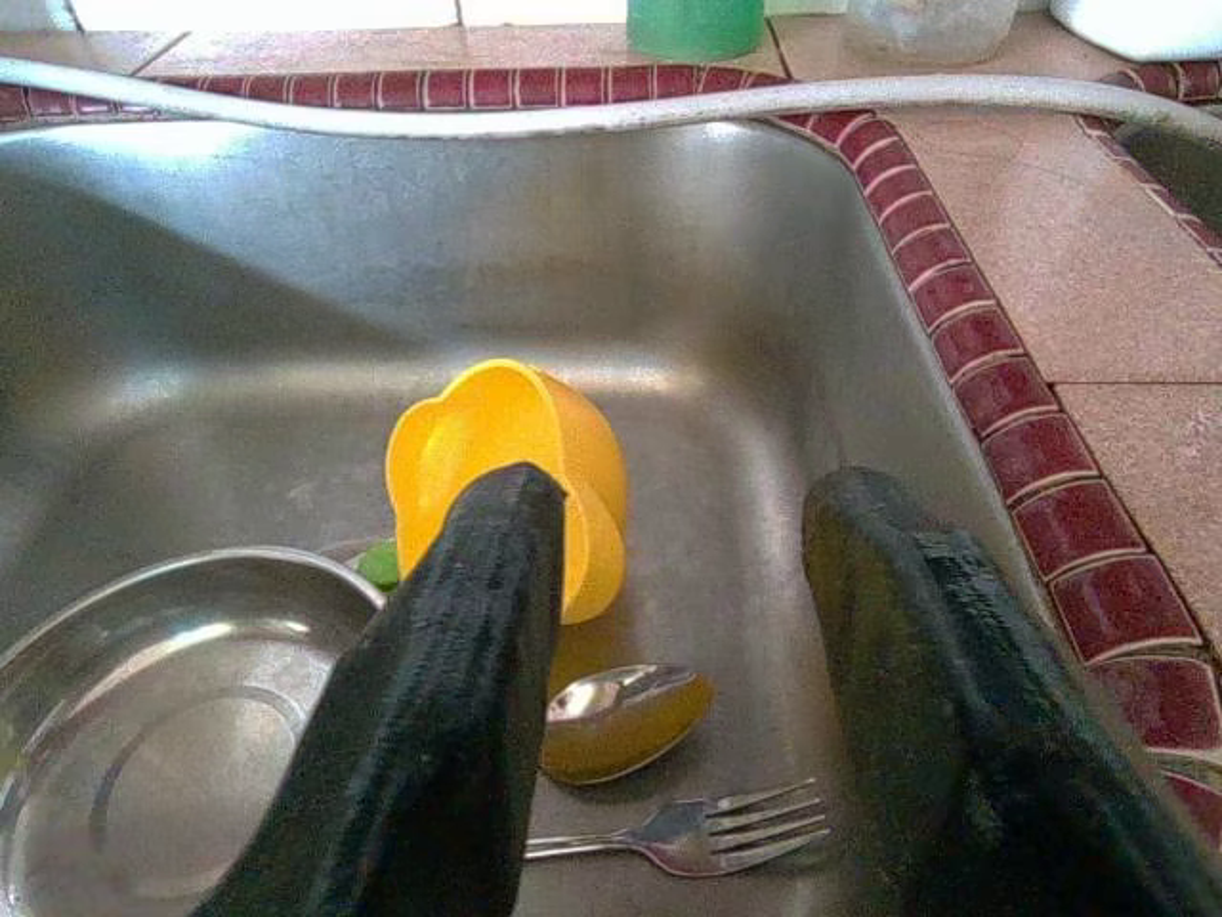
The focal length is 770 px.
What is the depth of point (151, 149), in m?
0.328
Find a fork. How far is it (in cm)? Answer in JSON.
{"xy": [695, 833], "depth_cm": 25.5}
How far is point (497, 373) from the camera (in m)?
0.298
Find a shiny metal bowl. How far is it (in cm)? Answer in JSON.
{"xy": [165, 717], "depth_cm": 28.6}
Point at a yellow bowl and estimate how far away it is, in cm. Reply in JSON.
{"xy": [485, 419], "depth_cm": 32.2}
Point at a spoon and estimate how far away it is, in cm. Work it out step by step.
Pixel: (623, 705)
Edges: (609, 671), (638, 768)
Apparent size = sqrt((638 - 609)**2 + (768 - 671)**2) = 101 px
Real size ~ 3.3 cm
Distance = focal length * real size / apparent size = 770 * 3.3 / 101 = 25.2 cm
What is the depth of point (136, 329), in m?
0.380
